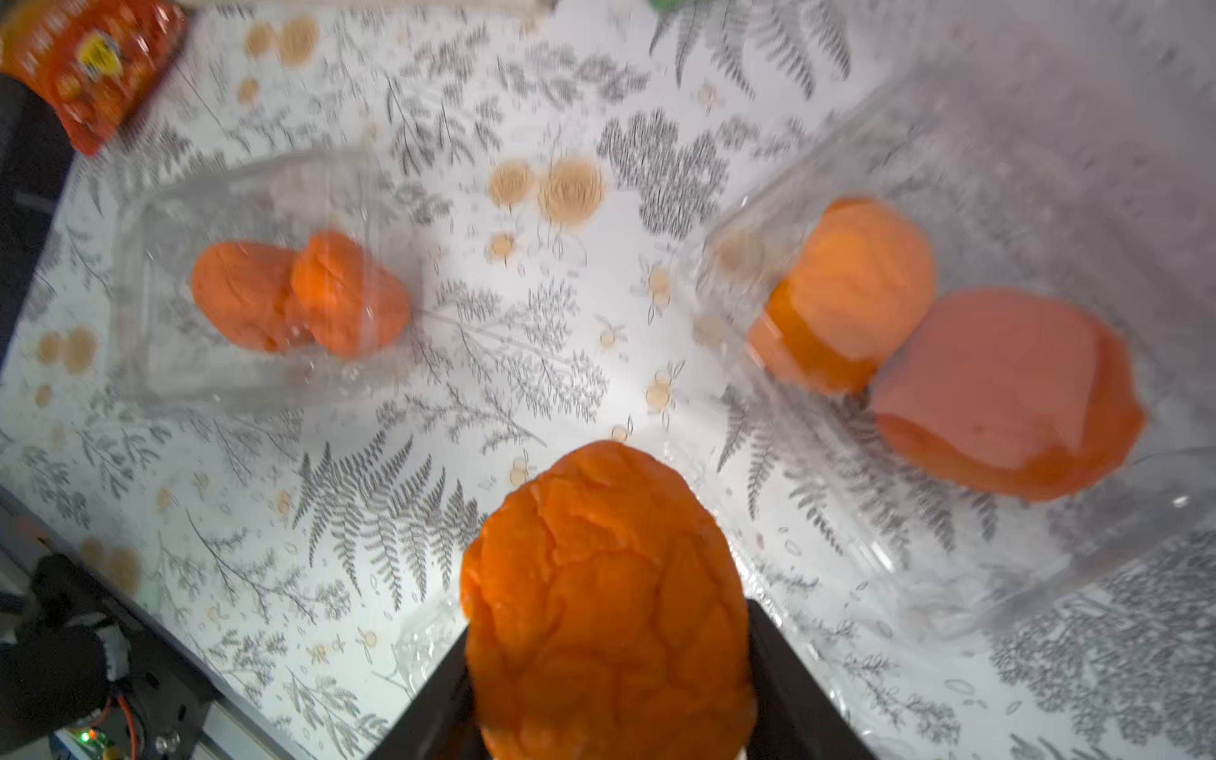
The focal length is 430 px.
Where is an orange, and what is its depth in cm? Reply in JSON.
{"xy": [601, 589], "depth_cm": 7.1}
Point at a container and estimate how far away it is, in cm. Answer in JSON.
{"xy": [969, 558], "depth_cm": 19.7}
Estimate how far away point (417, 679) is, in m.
0.259
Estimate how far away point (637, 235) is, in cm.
24.6
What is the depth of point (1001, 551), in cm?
19.4
